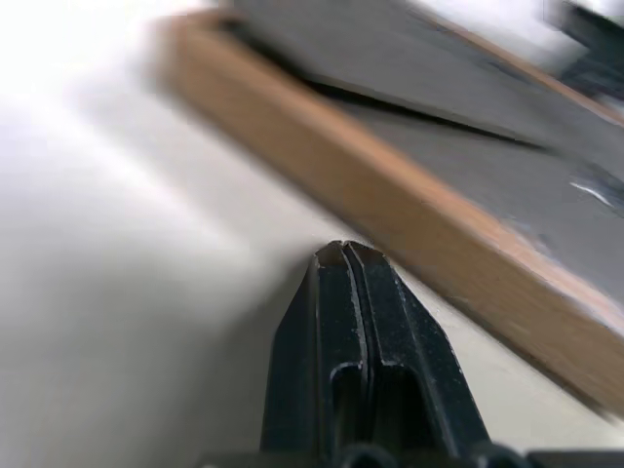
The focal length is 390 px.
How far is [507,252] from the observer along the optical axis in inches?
3.55

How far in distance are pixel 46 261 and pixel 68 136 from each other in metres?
0.04

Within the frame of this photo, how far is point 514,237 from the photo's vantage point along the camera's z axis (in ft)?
0.31

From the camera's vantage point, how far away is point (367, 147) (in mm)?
93

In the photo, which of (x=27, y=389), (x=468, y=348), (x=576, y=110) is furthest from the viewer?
(x=576, y=110)

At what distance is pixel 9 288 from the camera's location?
0.07 metres

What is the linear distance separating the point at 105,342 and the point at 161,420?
0.02 meters

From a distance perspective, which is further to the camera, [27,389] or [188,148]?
[188,148]

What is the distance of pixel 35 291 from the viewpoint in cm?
7.3

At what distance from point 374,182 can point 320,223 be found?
0.056 ft

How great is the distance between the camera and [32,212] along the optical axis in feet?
0.27

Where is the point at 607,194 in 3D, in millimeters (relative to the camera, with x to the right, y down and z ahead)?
(105, -15, 134)

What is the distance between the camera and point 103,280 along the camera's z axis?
78mm

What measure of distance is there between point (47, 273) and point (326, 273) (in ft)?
0.18

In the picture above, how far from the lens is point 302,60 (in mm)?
98

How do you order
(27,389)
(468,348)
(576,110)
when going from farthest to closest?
(576,110) → (468,348) → (27,389)

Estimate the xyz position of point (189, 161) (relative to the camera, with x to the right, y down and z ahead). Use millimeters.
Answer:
(-32, -19, 100)

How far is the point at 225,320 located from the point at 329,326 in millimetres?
27

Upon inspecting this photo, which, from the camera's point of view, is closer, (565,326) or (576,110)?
(565,326)

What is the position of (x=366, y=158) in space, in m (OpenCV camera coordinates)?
(0.013, -0.018, 0.092)

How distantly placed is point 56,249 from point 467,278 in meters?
0.09

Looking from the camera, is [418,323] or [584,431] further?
[584,431]

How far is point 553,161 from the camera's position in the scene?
0.14 m
